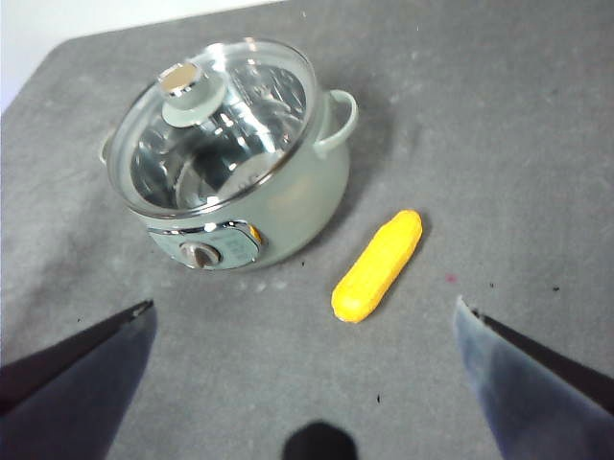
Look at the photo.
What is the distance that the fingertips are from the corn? 277 mm.
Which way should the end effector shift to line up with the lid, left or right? Left.
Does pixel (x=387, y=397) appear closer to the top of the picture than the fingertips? No.
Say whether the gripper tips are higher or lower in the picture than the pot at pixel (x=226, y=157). Lower.
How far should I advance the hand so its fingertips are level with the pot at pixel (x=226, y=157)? 432 mm.
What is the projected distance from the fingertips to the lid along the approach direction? 408 mm.
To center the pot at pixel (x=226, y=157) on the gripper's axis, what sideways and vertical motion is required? Left 111 mm, down 43 mm.
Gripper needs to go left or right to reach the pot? Left.
